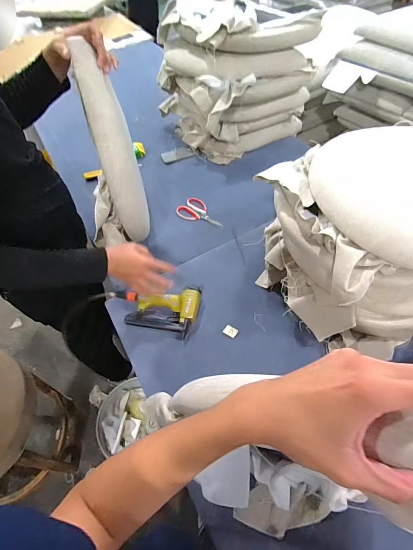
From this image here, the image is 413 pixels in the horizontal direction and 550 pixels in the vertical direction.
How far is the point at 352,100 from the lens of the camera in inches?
57.08

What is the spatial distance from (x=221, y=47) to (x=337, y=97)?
2.637 feet

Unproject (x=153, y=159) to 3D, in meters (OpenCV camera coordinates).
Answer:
(-0.230, -0.498, 1.333)

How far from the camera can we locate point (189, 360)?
806 mm

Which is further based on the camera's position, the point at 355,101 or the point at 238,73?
the point at 355,101

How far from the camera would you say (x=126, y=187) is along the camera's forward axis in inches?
29.92

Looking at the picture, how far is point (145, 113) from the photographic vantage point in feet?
5.098

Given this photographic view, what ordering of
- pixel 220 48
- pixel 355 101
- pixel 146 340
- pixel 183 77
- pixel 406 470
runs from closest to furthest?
pixel 406 470
pixel 146 340
pixel 220 48
pixel 183 77
pixel 355 101

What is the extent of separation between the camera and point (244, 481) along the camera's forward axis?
0.460m

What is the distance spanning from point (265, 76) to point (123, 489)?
1.288 metres

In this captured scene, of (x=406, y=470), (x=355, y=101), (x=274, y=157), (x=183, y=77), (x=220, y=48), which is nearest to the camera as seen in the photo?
(x=406, y=470)

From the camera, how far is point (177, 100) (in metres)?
1.338

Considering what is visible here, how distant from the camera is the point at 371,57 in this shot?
4.209ft

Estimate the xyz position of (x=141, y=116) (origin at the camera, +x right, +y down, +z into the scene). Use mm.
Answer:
(-321, -785, 1533)

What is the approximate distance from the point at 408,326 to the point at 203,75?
1.009m

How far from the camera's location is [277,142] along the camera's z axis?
4.507 ft

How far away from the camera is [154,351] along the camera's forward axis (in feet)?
2.589

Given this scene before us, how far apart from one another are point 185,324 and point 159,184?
0.632 metres

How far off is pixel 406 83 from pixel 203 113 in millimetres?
828

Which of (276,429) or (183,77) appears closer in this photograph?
(276,429)

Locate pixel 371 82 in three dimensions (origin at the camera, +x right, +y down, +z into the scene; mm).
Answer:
(704, -823, 1325)

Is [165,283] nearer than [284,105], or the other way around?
[165,283]

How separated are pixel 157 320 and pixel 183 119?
0.963m
